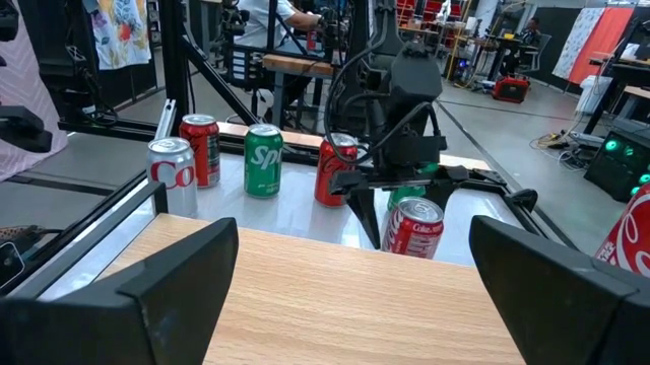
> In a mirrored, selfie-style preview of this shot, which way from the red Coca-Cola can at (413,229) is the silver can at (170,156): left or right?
Right.
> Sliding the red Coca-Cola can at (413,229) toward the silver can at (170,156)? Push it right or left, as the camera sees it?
Left.
